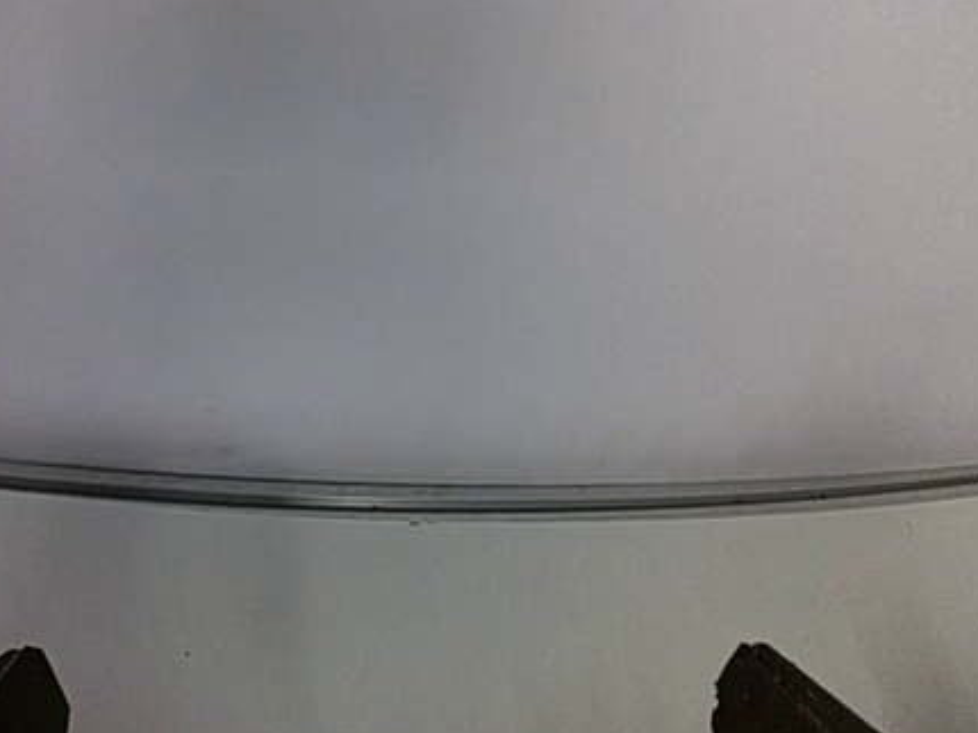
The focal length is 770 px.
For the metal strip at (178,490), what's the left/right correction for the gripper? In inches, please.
4.8 in to the left

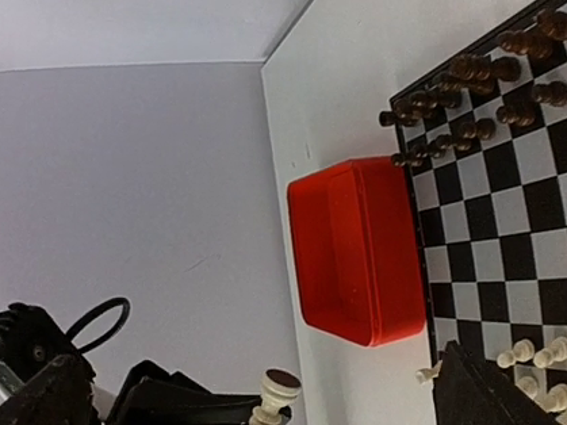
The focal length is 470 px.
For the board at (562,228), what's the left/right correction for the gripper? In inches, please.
7.3 in to the right

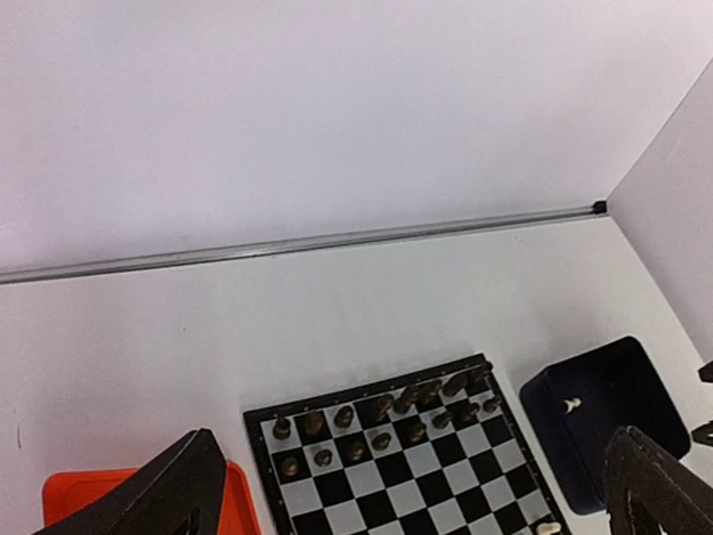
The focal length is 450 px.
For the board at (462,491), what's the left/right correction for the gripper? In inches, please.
1.9 in to the right

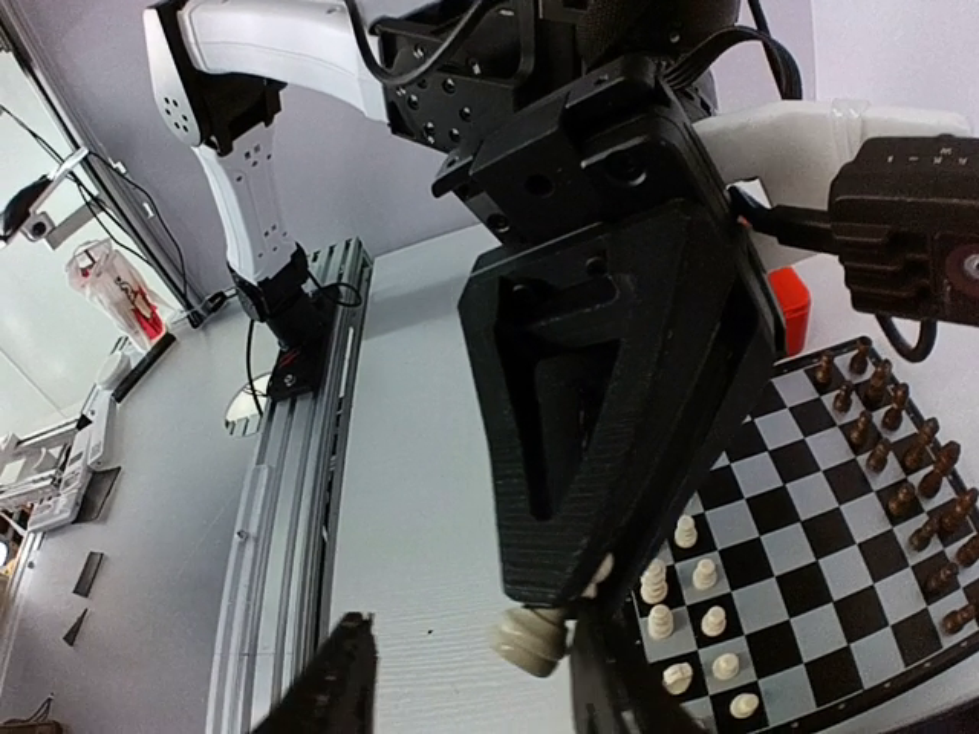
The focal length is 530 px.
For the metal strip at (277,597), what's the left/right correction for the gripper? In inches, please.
6.7 in to the left

